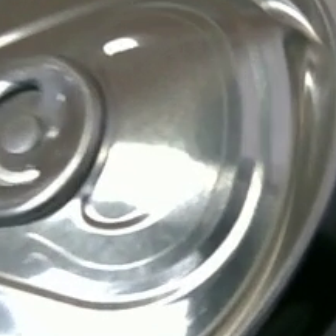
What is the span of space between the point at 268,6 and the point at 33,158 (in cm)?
2.6

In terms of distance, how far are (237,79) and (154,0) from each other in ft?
0.044

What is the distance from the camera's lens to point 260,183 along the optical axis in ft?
0.167

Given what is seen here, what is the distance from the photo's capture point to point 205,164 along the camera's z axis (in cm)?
5.3

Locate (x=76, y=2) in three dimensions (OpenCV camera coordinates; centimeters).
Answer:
(-0.9, -1.7, 6.5)

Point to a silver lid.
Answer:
[82,177]

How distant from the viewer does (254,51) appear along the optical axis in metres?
0.055

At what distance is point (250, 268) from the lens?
4.9 centimetres

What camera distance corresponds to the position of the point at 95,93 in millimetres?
58

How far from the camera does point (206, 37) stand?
0.058 meters

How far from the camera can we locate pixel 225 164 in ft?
0.172

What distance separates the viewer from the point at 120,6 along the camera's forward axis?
0.063 metres

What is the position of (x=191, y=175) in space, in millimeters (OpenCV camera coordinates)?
(2, 1, 53)
